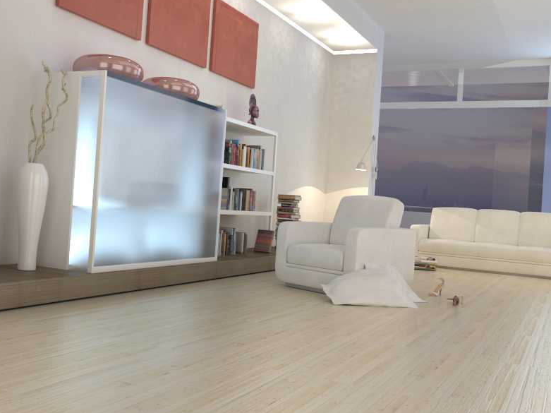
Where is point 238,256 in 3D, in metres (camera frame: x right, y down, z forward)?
(-0.38, 0.51, 6.40)

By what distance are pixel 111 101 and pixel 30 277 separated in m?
1.31

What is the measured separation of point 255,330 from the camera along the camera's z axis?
3.54 meters

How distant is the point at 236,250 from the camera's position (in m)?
6.80

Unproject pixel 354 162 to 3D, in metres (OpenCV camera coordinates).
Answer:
(1.23, -0.70, 9.80)

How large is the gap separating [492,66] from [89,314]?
9791mm

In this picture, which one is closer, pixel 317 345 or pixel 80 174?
pixel 317 345

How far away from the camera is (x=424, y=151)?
1692 cm

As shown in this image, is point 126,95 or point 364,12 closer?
point 126,95

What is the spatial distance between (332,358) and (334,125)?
23.9ft

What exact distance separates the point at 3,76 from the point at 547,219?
7209 mm

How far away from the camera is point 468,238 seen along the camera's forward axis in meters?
9.02

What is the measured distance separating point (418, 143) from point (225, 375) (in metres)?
15.0

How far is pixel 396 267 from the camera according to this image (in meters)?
5.38

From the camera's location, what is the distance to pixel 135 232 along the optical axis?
4653 millimetres

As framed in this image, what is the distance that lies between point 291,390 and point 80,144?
2630 mm

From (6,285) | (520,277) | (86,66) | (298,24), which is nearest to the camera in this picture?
(6,285)

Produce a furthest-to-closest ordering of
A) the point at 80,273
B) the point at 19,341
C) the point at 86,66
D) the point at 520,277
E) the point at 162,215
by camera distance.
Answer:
the point at 520,277 → the point at 162,215 → the point at 86,66 → the point at 80,273 → the point at 19,341

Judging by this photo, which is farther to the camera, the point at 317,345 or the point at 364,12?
the point at 364,12

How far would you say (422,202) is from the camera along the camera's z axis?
1693 centimetres

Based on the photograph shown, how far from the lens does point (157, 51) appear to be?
586 cm

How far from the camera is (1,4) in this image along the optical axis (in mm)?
4248

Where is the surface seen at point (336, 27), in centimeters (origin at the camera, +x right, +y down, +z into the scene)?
(85, -249, 871)
